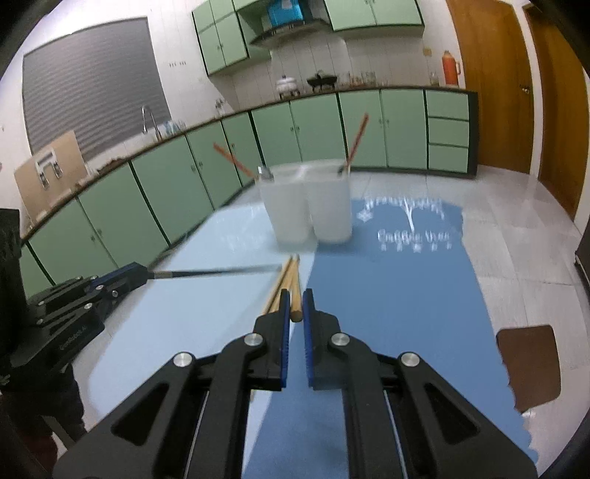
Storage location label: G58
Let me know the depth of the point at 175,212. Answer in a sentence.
Its depth is about 148.4 centimetres.
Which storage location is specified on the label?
G58
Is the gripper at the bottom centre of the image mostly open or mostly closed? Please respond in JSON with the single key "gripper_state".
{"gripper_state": "mostly closed"}
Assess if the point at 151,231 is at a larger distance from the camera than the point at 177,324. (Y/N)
Y
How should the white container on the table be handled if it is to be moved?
Keep it upright and steady.
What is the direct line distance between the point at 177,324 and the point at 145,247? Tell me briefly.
About 131.9 centimetres.
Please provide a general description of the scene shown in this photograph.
The photograph shows a kitchen with green cabinets along the walls and a table covered with a blue and white cloth. A white two-part holder containing long utensils stands on the table, near several pale wooden sticks. Black robotic gripper parts are visible in the foreground and at the left edge.
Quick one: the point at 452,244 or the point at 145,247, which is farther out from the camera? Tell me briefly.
Probably the point at 145,247.
